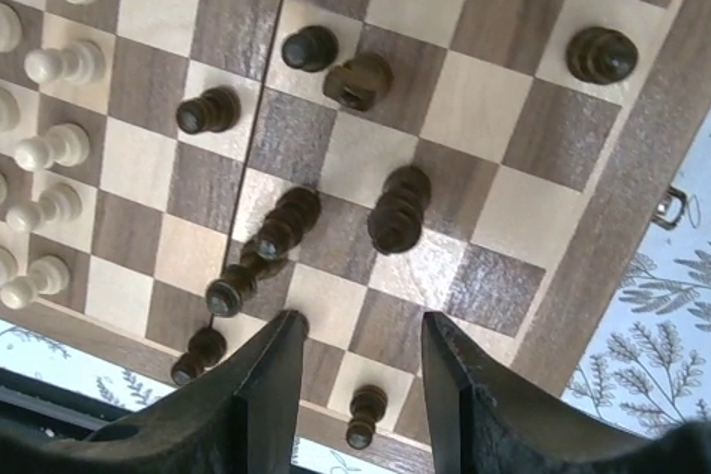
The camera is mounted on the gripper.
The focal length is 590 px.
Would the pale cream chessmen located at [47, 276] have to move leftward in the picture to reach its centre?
no

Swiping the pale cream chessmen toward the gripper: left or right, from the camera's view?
right

